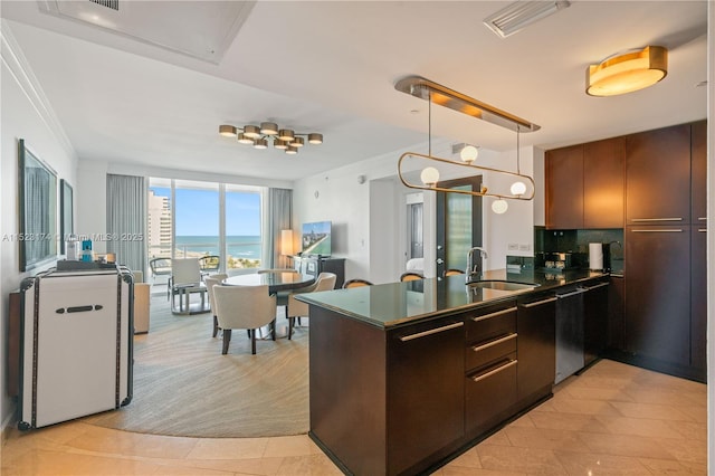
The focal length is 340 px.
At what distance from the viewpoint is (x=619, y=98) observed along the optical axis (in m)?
2.47

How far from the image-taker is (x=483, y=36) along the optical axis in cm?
170

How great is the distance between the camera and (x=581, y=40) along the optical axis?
173 centimetres

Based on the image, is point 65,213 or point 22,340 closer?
point 22,340

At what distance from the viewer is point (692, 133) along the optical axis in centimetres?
298

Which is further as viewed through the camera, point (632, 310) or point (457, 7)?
point (632, 310)

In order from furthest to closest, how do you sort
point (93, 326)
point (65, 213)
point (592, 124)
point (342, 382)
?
point (65, 213)
point (592, 124)
point (93, 326)
point (342, 382)

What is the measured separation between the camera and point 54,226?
147 inches

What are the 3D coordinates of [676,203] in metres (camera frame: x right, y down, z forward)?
(2.93, -0.31, 3.09)

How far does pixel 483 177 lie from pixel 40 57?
14.8 feet

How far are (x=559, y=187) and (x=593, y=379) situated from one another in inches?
80.7

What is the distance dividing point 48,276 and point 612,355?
509 cm

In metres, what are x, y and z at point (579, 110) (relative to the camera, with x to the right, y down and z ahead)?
(1.78, -1.03, 2.70)

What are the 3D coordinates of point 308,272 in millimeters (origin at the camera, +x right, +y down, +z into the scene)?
(-1014, 711, 7012)

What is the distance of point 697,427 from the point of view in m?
2.30

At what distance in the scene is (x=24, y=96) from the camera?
9.18ft

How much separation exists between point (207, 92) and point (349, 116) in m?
1.53

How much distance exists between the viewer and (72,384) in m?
2.34

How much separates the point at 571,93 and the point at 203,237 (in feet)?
24.7

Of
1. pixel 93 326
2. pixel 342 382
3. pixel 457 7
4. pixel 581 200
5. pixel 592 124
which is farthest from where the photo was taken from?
pixel 581 200

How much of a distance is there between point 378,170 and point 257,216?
388cm

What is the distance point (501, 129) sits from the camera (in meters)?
3.17

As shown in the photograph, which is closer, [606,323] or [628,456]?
[628,456]
